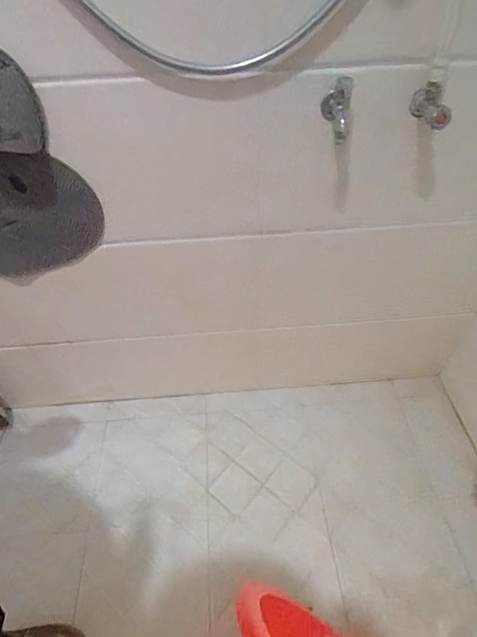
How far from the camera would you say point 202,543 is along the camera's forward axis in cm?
97.3

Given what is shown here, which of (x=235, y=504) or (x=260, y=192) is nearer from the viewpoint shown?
(x=260, y=192)

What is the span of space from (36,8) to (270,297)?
0.65 m

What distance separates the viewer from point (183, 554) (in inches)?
37.92

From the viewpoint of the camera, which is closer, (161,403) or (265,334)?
(265,334)

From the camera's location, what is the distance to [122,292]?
3.152 ft

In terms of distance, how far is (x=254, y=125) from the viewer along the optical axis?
652mm

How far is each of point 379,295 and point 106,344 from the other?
70.5 cm

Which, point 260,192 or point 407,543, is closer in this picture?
point 260,192

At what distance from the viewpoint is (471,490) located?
1.02 m

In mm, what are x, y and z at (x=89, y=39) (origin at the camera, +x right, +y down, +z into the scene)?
(-203, -380, 534)

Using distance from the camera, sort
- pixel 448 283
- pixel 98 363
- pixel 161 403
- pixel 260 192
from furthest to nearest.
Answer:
1. pixel 161 403
2. pixel 98 363
3. pixel 448 283
4. pixel 260 192

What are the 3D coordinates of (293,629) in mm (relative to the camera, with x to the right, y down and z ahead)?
(107, 603, 765)

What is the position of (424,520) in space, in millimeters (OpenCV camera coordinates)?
(464, 505, 982)

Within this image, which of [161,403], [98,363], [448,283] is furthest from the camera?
[161,403]

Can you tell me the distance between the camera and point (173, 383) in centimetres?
115.7

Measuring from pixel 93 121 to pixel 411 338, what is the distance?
92.2 centimetres

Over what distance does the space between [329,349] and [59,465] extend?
82.3cm

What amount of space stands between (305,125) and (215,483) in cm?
88.3

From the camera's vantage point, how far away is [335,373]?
1184 millimetres

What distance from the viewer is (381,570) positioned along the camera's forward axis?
0.91 metres

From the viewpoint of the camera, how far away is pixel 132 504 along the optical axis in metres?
1.03

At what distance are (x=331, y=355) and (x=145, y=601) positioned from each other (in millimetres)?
757
